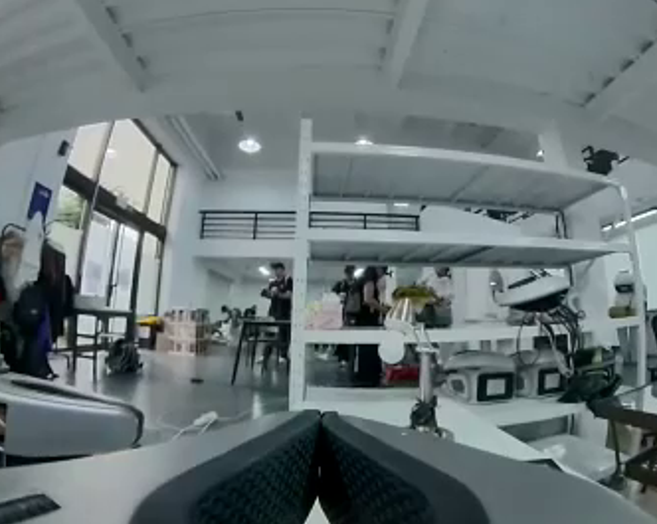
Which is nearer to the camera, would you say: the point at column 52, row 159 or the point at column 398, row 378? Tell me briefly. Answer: Looks like the point at column 398, row 378.
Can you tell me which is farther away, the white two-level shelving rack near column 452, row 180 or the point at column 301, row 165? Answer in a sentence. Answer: It would be the white two-level shelving rack near column 452, row 180.
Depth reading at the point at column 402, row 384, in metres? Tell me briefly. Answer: Maybe 1.98 m.
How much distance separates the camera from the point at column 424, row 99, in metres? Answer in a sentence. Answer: I'd estimate 1.97 m.
